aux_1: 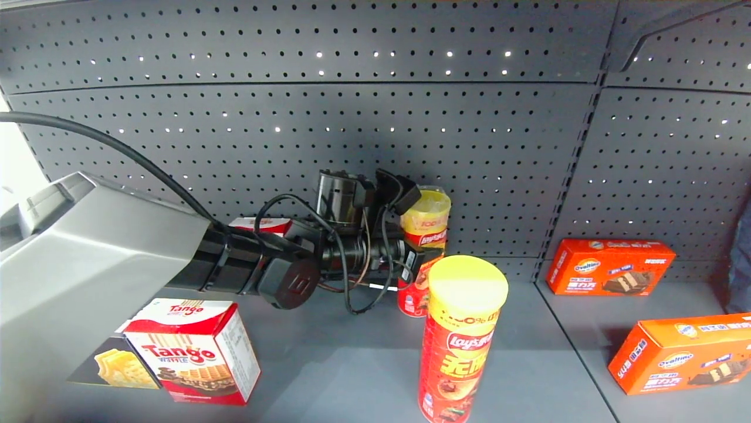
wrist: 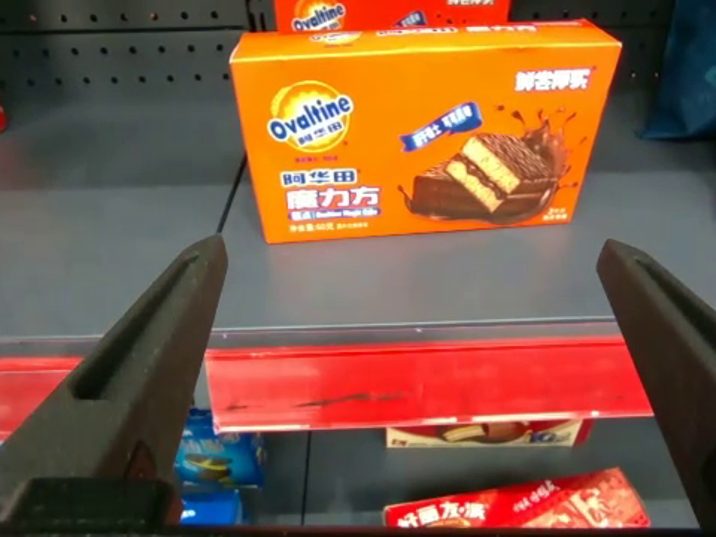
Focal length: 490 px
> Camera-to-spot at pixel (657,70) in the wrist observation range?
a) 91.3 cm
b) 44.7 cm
b
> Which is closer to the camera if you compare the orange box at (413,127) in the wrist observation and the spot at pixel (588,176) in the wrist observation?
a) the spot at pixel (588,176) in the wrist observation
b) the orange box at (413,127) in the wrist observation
b
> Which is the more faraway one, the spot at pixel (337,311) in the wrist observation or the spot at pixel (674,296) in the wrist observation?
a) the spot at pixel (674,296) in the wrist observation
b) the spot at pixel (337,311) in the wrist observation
b
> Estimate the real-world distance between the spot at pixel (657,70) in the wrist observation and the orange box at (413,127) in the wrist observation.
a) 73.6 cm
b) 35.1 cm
b
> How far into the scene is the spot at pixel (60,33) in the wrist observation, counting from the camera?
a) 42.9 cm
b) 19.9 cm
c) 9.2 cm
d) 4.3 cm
a
